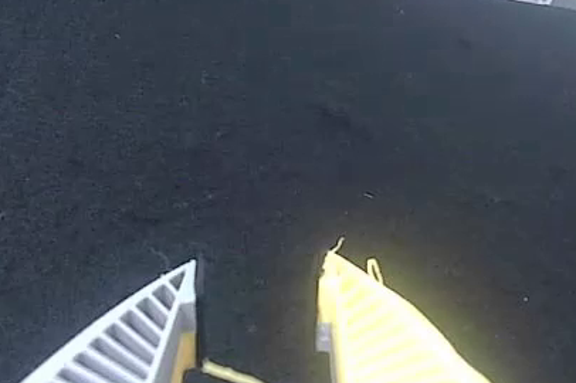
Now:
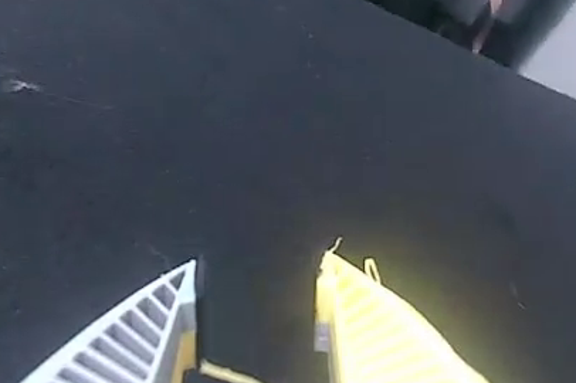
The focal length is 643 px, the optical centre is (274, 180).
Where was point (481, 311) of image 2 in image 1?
[327, 212]
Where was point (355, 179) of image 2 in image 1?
[176, 126]
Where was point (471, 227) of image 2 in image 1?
[304, 136]
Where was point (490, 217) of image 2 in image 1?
[321, 120]
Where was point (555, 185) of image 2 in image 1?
[382, 69]
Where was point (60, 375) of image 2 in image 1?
on the gripper
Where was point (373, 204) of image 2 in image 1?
[200, 145]
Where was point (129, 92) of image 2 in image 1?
out of view
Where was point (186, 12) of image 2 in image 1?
out of view
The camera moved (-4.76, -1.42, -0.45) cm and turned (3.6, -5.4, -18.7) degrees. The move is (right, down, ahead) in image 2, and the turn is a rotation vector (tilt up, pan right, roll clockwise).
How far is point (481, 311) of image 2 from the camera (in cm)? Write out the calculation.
In image 1: (327, 212)
Lens distortion: small
Without the rotation = (327, 212) rotated by (-3.6, 5.4, 18.7) degrees = (368, 278)
Disparity in x = 368 - 481 = -113 px
Pixels from centre = 368 - 274 = 94 px
Depth = (focal length · move right - pixels from centre · move ahead) / disparity = (643 · (-4.76) - 94 · (-0.45)) / (-113) = (-3060.68 - (-42.3)) / (-113) = -3018.38 / (-113) = 26.7 cm
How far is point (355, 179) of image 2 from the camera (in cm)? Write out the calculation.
In image 1: (176, 126)
Lens distortion: small
Without the rotation = (176, 126) rotated by (-3.6, 5.4, 18.7) degrees = (252, 148)
Disparity in x = 252 - 355 = -103 px
Pixels from centre = 252 - 274 = -22 px
Depth = (focal length · move right - pixels from centre · move ahead) / disparity = (643 · (-4.76) - (-22) · (-0.45)) / (-103) = (-3060.68 - 9.9) / (-103) = -3070.58 / (-103) = 29.8 cm
